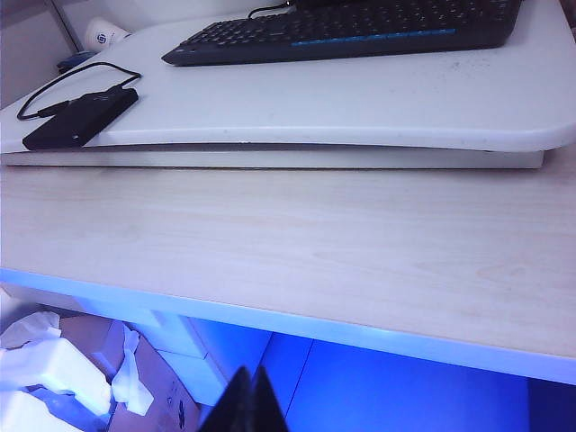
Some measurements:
> How far is the spot at (351, 75) from where the picture was taken? A rough figure will do. Spell it out.
Forty-two centimetres
> Which is further off, the spot at (241, 298) or the spot at (30, 37)?
The spot at (30, 37)
> Is the spot at (50, 101) more remote from the camera than the spot at (126, 142)? Yes or no?
Yes
> The spot at (141, 217) is how far from the camera? A rough figure will do. Spell it out.
Forty-one centimetres
> Let me check the distance from the spot at (351, 75) to the spot at (540, 298). A rough figure will do. Spell it out.
Twenty-seven centimetres
> Let me know the depth of the spot at (540, 298). A rough figure will do. Spell it out.
Twenty-four centimetres
